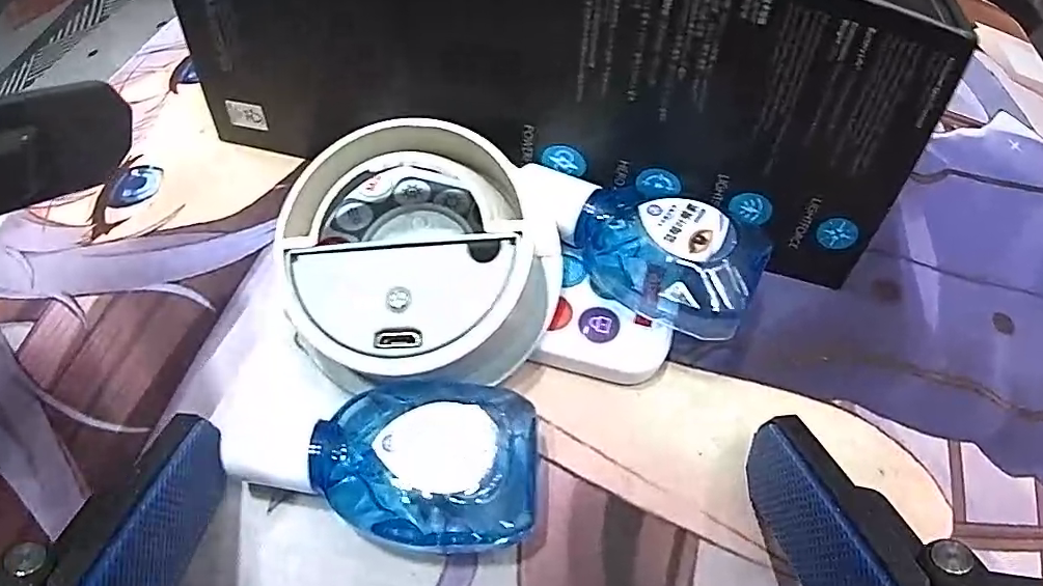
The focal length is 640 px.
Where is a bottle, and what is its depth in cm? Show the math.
Position in the image: (679, 261)
Edge pixels: (609, 300), (652, 196)
Span in the image = √((652 − 609)² + (300 − 196)²) = 113 px
True span ≈ 2.2 cm
Distance = focal length × true span ÷ span in the image = 640 × 2.2 ÷ 113 = 12.5 cm
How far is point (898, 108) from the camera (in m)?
0.101
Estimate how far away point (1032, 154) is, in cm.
17.8
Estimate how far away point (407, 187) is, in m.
0.124
